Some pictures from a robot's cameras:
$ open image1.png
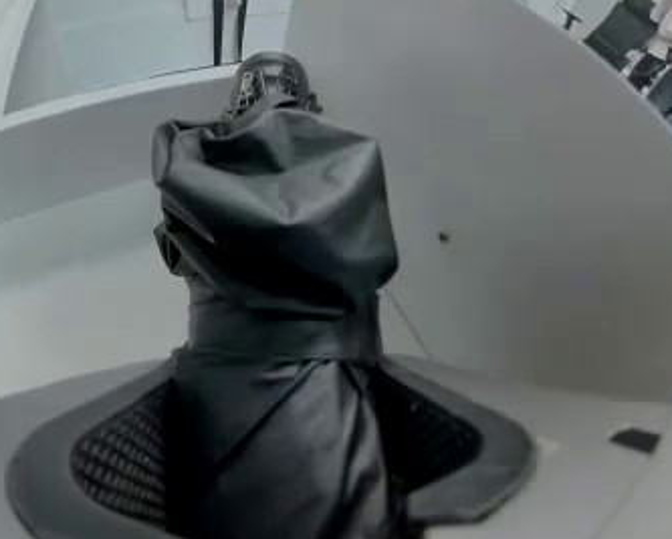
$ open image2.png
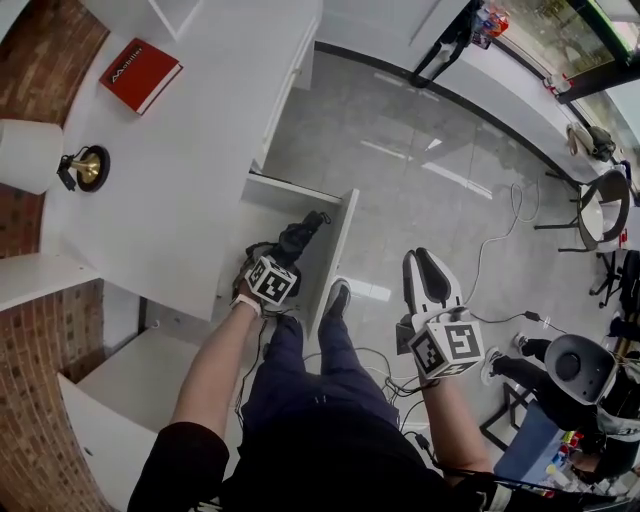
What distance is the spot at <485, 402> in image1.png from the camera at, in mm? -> 82mm.
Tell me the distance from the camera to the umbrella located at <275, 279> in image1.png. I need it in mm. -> 88mm.
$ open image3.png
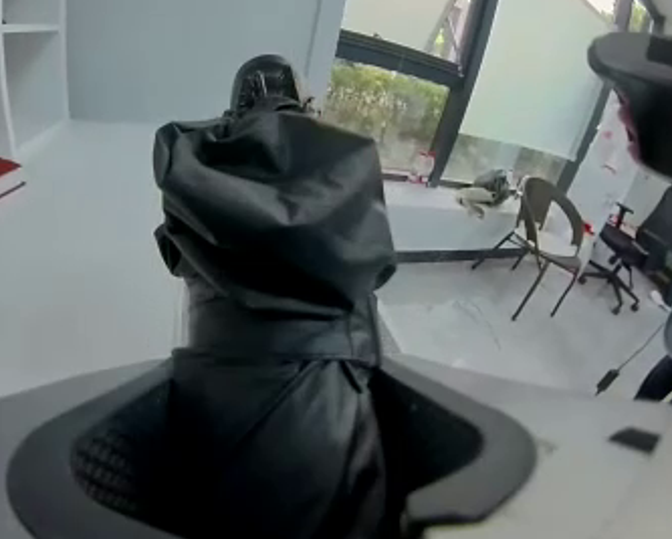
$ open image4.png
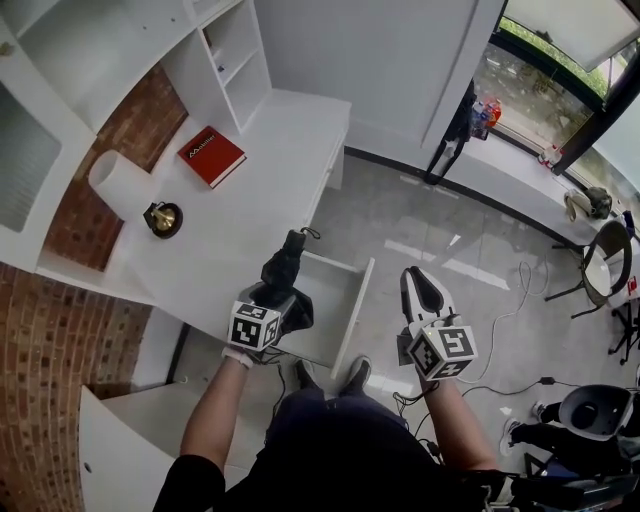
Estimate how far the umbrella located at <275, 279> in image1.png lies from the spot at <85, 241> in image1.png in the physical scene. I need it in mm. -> 168mm.
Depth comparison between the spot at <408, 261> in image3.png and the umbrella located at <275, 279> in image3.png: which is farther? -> The spot at <408, 261> in image3.png.
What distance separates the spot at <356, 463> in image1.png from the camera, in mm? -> 89mm.
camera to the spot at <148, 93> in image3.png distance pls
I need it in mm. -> 799mm.
